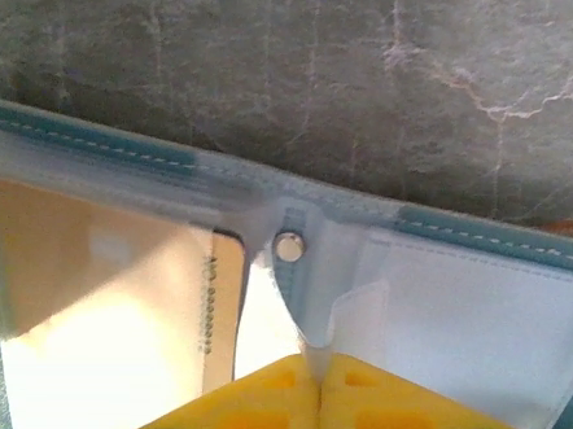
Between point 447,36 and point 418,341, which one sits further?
point 418,341

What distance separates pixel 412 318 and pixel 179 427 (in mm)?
68

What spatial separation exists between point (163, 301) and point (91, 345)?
0.077 feet

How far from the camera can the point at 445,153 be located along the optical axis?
0.359ft

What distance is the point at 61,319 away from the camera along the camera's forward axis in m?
0.121

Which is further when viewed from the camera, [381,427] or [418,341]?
[418,341]

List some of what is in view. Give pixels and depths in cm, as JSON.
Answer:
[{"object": "snap", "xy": [288, 248], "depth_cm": 11.2}]

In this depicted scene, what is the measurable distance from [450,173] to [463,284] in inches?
1.02

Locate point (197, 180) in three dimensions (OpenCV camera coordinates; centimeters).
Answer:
(-1.9, -0.7, 11.1)

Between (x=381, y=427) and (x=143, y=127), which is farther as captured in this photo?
(x=143, y=127)

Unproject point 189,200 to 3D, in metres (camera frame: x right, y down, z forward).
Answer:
(-0.020, -0.003, 0.107)

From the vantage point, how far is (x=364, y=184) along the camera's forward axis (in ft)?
0.377

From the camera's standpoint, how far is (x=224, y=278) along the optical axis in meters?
0.109

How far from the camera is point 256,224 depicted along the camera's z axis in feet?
0.359

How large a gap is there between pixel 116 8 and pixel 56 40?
0.052ft

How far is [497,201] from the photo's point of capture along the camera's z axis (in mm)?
112

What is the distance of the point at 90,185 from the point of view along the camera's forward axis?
0.354ft

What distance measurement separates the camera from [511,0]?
0.095m
